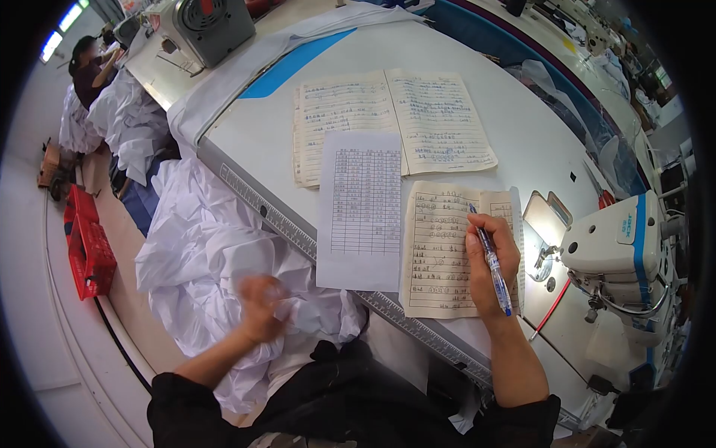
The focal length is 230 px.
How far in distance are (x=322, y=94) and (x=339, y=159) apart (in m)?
0.122

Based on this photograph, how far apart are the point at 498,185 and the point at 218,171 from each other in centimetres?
43.9

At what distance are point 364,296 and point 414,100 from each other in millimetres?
288

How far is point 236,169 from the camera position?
12.00 inches

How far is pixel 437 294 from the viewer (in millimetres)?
262

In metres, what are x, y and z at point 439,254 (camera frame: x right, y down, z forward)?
(0.100, 0.037, 0.273)

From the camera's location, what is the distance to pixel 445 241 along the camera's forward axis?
273 mm

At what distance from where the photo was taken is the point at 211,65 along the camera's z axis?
0.355 metres

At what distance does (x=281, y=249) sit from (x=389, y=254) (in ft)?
0.770

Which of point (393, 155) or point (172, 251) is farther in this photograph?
point (172, 251)

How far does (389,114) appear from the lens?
30.3 centimetres

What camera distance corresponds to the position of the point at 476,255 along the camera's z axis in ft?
0.756

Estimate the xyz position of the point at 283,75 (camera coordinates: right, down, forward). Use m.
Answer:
(-0.129, -0.265, 0.335)

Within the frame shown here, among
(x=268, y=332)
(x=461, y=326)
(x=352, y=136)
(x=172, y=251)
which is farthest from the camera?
(x=172, y=251)

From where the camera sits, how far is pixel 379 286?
27.5 centimetres

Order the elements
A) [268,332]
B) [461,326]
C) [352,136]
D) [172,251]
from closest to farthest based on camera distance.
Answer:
[461,326] < [352,136] < [268,332] < [172,251]

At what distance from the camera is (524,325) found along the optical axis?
24.8 cm

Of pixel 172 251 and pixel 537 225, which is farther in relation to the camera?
pixel 172 251

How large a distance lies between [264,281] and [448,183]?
30.3cm

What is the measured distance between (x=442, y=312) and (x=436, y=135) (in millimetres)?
237

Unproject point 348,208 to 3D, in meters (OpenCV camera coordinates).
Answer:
(-0.012, -0.019, 0.288)

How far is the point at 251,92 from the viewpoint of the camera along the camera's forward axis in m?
0.331

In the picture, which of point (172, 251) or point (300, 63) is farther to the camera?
point (172, 251)
